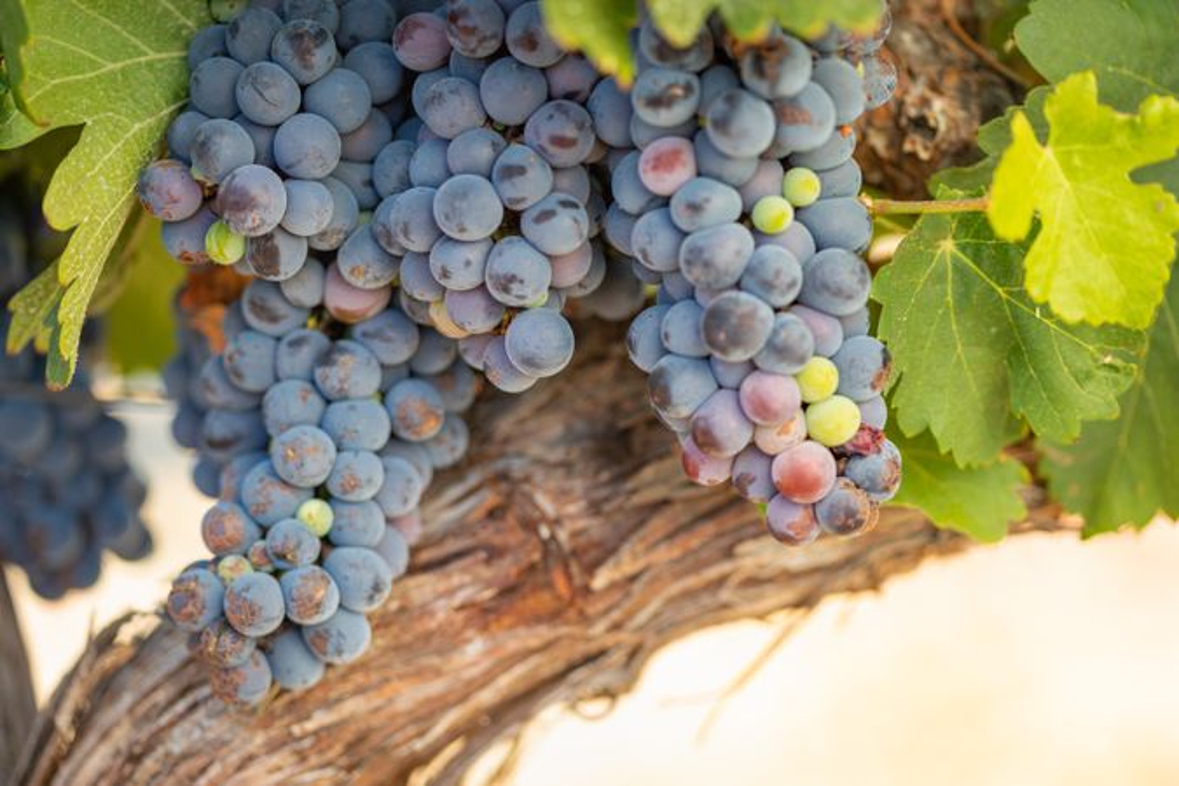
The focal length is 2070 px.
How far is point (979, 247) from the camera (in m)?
0.480
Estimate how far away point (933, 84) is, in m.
0.557
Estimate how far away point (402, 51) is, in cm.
45.7
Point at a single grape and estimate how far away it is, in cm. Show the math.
Pixel: (835, 283)
Edges: (802, 289), (870, 276)
Apparent size = √((870 − 802)² + (289 − 276)²) = 69 px
True size ≈ 1.4 cm
Depth = focal length × true size / apparent size = 2070 × 1.4 / 69 = 42.0 cm
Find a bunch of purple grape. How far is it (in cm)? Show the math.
Pixel: (758, 266)
Edges: (717, 25), (800, 544)
Apparent size = √((800 − 717)² + (544 − 25)²) = 526 px
True size ≈ 10.7 cm
Depth = focal length × true size / apparent size = 2070 × 10.7 / 526 = 42.1 cm
